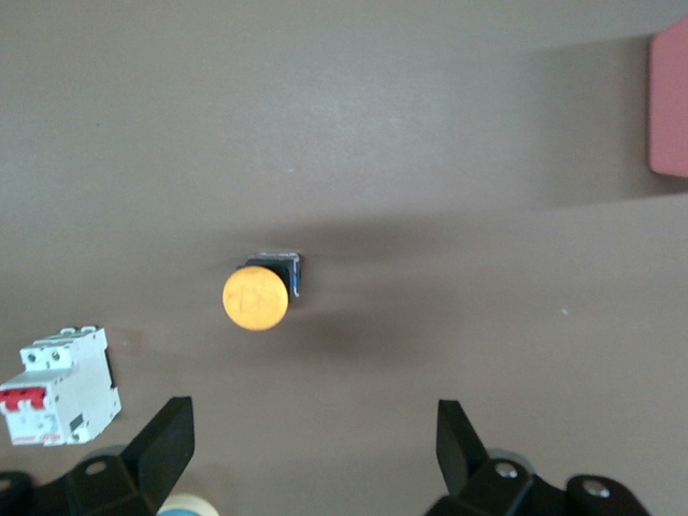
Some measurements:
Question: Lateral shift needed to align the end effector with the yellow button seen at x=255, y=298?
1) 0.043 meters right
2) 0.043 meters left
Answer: 2

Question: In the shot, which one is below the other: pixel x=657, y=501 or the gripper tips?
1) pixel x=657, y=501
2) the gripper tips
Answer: 1

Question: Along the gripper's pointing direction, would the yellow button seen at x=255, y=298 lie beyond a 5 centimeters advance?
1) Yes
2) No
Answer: 1

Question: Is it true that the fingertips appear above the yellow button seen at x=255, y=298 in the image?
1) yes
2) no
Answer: 2

